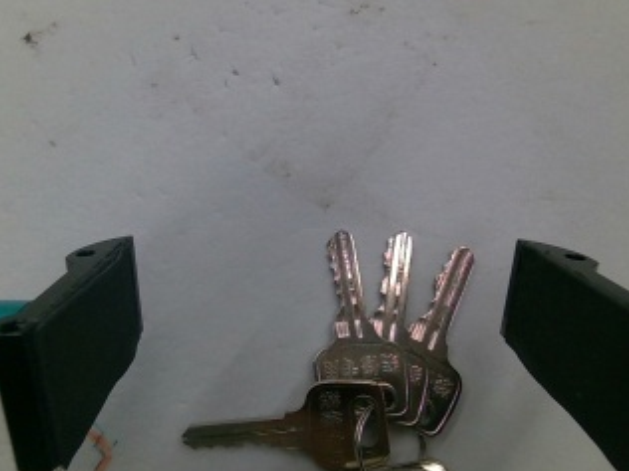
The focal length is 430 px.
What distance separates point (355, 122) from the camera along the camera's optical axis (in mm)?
140

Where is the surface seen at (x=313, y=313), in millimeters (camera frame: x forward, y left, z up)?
(122, 1, -22)

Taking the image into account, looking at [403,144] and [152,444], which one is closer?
[152,444]

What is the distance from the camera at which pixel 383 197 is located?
0.438 ft

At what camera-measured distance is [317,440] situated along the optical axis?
0.108 metres

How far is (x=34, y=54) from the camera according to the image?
0.467 feet

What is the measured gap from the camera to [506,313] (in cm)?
10.0

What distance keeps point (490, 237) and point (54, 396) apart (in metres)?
0.117

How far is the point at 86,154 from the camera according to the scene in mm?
133

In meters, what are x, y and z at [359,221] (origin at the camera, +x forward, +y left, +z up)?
(0.131, -0.013, 0.004)

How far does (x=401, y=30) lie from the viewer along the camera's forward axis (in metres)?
0.152

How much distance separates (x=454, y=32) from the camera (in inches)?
6.00

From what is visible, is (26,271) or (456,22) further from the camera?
(456,22)

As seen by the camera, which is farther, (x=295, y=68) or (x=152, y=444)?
(x=295, y=68)

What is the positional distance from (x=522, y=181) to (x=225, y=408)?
0.110 meters

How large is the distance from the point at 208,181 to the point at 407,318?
7.2cm

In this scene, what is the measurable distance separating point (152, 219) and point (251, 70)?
0.060 metres

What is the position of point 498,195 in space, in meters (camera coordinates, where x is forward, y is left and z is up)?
(0.136, -0.056, 0.012)

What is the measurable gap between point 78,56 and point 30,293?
0.083m

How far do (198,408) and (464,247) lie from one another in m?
0.088

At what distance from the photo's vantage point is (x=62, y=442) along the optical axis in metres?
0.064
